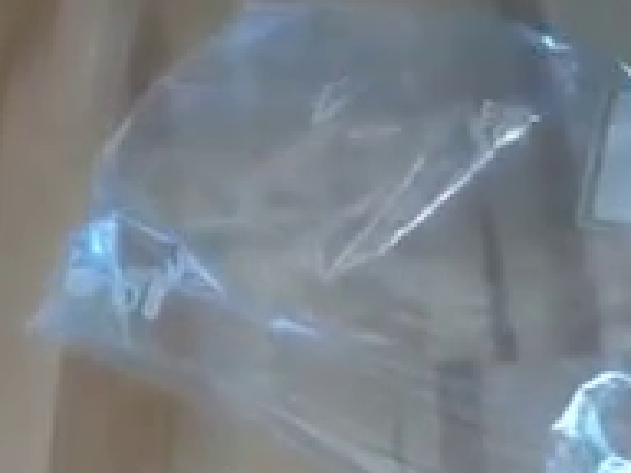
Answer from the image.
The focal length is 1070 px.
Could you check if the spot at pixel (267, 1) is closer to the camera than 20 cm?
Nope.
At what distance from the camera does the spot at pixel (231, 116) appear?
The depth of the spot at pixel (231, 116) is 30.7 cm.
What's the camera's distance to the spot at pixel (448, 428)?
The range from the camera to the spot at pixel (448, 428) is 24.5 cm.
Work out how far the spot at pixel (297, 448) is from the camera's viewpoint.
Relative to the camera, the spot at pixel (297, 448) sits at a depth of 24.2 cm.
